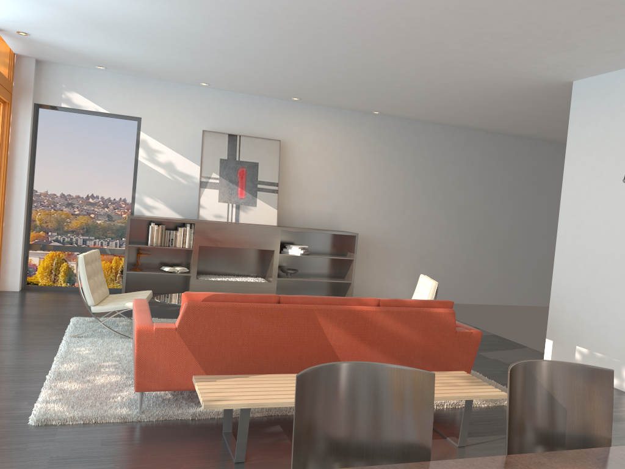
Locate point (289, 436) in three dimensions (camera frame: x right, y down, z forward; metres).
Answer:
(-0.15, 1.32, 3.46)

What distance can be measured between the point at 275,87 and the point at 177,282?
10.5 ft

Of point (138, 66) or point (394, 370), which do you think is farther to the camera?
point (138, 66)

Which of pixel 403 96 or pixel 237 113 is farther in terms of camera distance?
pixel 237 113

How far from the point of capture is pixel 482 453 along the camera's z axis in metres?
3.47

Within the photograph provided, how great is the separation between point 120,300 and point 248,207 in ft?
9.75

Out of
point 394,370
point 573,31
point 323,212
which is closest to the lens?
point 394,370

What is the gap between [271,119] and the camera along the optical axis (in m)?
8.50

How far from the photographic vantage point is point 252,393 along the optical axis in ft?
10.4

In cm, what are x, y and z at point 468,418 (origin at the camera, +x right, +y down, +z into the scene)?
(101, 123, 352)

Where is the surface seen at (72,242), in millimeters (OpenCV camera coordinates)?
(-3424, 177, 7735)

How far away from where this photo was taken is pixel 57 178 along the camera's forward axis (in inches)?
300

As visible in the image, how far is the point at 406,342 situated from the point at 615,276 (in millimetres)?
2675

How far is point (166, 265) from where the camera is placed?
796cm

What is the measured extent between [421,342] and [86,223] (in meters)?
5.58

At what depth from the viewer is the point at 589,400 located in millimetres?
2028

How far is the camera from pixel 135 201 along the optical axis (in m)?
7.91

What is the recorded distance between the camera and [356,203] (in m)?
9.06

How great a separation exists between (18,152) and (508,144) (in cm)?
807

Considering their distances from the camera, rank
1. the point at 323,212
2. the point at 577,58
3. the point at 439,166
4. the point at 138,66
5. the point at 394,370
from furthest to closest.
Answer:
1. the point at 439,166
2. the point at 323,212
3. the point at 138,66
4. the point at 577,58
5. the point at 394,370

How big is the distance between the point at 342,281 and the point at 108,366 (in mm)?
4440

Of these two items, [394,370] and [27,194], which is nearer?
[394,370]

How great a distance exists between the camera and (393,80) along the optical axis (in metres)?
6.73
